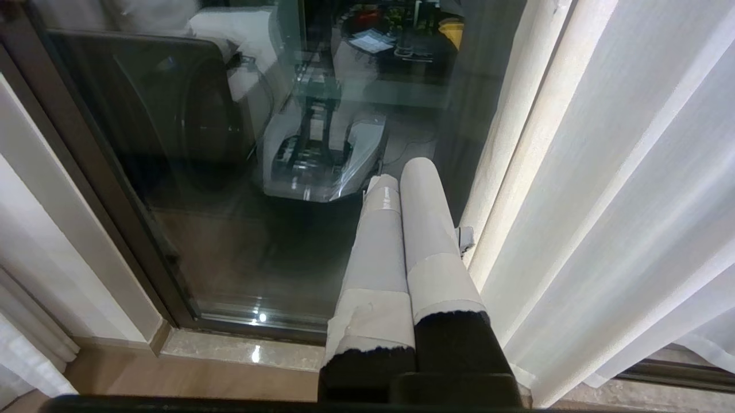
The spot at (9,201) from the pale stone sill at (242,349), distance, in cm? Approximately 73.4 cm.
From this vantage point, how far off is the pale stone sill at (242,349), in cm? Approximately 119.2 cm.
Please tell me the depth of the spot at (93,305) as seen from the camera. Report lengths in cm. Approximately 96.7 cm.
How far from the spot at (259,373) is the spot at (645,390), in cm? Approximately 123.3 cm.
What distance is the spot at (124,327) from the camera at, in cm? Approximately 104.8 cm.
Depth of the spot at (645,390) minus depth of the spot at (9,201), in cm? Approximately 47.1 cm.
